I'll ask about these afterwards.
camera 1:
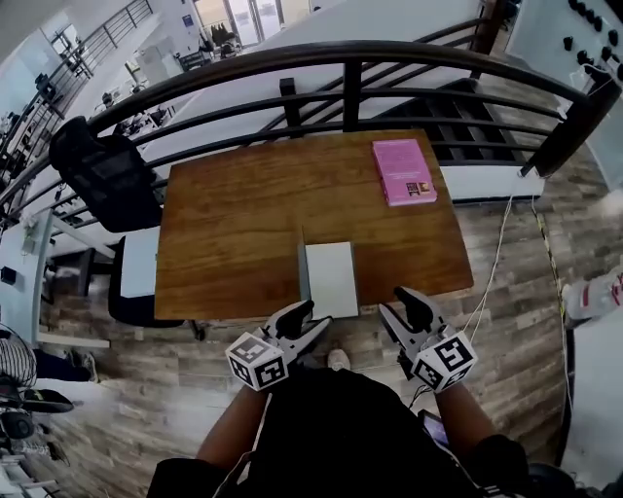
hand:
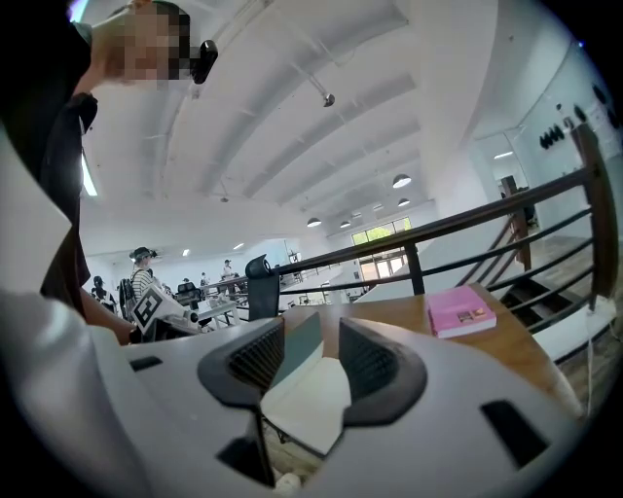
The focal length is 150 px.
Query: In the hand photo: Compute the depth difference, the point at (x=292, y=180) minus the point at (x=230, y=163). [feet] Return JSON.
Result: {"result_ft": 6.1}
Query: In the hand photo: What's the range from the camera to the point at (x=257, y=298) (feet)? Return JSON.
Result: {"result_ft": 3.6}
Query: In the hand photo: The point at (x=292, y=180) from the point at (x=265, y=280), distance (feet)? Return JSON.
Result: {"result_ft": 14.1}
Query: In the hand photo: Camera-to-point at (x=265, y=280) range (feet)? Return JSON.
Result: {"result_ft": 3.5}
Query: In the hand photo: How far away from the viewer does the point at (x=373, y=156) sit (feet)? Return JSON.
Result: {"result_ft": 12.8}
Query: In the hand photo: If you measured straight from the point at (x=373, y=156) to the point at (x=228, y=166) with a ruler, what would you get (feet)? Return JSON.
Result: {"result_ft": 13.3}
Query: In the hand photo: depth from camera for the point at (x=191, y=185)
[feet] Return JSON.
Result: {"result_ft": 9.8}
